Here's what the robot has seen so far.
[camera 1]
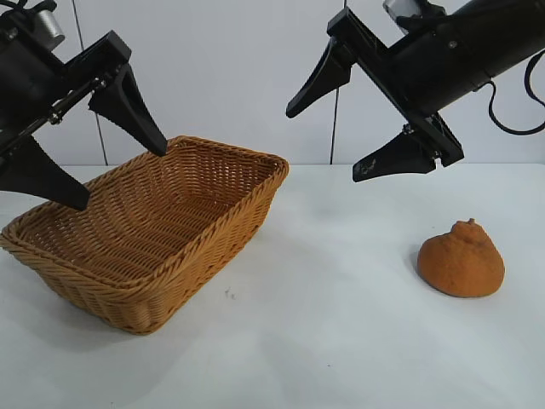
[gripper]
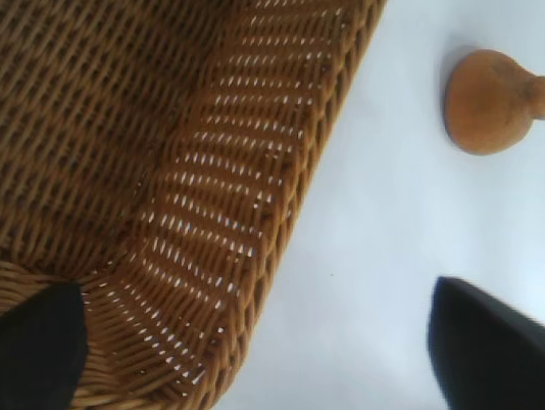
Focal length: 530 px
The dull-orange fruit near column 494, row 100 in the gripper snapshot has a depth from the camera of 385 mm.
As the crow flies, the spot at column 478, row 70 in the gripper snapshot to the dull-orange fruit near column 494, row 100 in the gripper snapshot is 28 mm.
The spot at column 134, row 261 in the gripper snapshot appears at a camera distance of 249 mm.
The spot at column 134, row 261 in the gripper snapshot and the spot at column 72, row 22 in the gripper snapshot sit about 109 mm from each other.
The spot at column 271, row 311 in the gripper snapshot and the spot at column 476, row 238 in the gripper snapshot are 228 mm apart.
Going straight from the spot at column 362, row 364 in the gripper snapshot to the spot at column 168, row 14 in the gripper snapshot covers 287 mm.
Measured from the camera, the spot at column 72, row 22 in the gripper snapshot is 224 mm away.
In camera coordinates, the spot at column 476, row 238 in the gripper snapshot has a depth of 473 mm.
